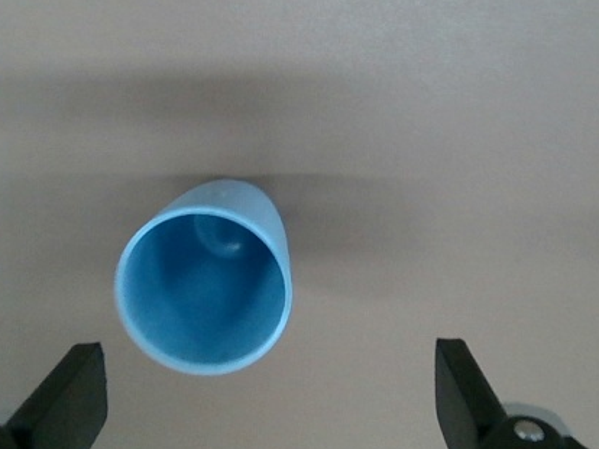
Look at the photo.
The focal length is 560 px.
> Need the left-right offset of the cup near [206, 290] wrt the fingertips. [cm]
Taken left-right from the claw, the cup near [206, 290] is located 4.5 cm left.
> In this picture, how far from the camera is the cup near [206, 290], in cm?
The distance from the camera to the cup near [206, 290] comes out to 31.5 cm.
